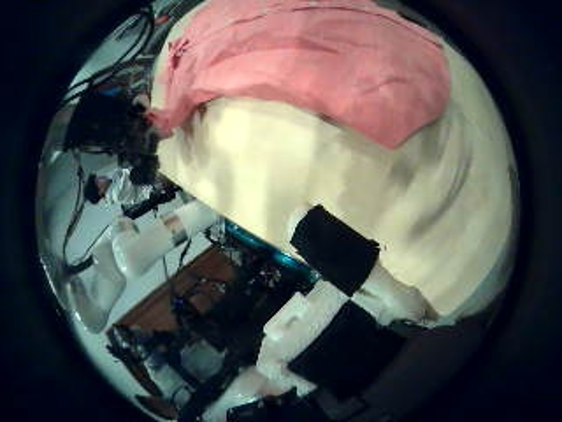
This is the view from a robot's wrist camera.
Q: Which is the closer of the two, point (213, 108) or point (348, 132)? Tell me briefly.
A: Going with point (348, 132).
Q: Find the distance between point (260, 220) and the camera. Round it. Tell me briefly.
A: Looks like 10 inches.
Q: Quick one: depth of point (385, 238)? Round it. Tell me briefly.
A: Looks like 6 inches.
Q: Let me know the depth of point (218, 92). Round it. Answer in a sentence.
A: Point (218, 92) sits about 6 inches away.
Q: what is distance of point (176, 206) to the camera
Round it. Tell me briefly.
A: Around 73 inches.
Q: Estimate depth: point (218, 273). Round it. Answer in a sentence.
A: It's 54 inches away.
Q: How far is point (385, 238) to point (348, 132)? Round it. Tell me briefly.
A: Estimated: 6 inches.
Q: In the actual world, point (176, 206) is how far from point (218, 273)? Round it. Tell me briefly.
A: roughly 52 inches
